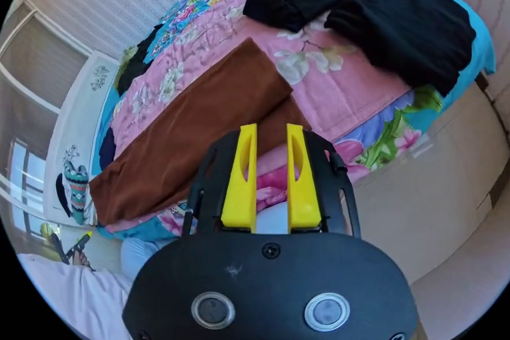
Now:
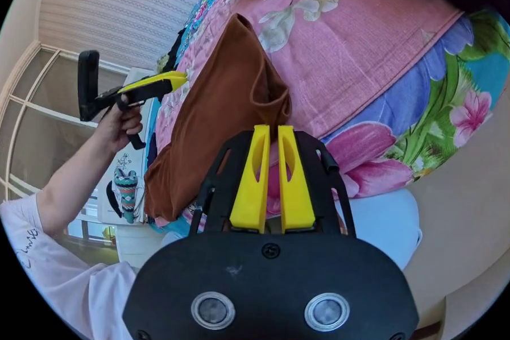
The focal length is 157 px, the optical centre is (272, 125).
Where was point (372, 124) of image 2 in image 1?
[352, 141]
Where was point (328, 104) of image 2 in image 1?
[330, 127]
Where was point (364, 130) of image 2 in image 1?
[348, 144]
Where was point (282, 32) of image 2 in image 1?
[297, 72]
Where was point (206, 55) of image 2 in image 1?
[203, 63]
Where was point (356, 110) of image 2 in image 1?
[345, 132]
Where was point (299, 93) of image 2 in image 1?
[311, 117]
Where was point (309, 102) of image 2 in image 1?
[317, 124]
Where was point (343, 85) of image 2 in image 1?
[339, 118]
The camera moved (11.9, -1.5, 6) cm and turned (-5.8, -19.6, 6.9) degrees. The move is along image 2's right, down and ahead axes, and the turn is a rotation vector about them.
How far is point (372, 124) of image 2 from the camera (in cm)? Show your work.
Same point in image 1: (352, 141)
Lens distortion: too large to triangulate
Depth ≈ 12.1 cm
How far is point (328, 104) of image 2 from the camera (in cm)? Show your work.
Same point in image 1: (330, 127)
Lens distortion: small
Without the rotation = (330, 127) rotated by (5.8, 19.6, -6.9) degrees = (402, 97)
Disparity in x = 402 - 328 = 74 px
Pixels from centre = 402 - 272 = 130 px
Depth = (focal length * move right - pixels from centre * move ahead) / disparity = (157 * 11.9 - 130 * 6) / 74 = (1868.3 - 780) / 74 = 1088.3 / 74 = 14.7 cm
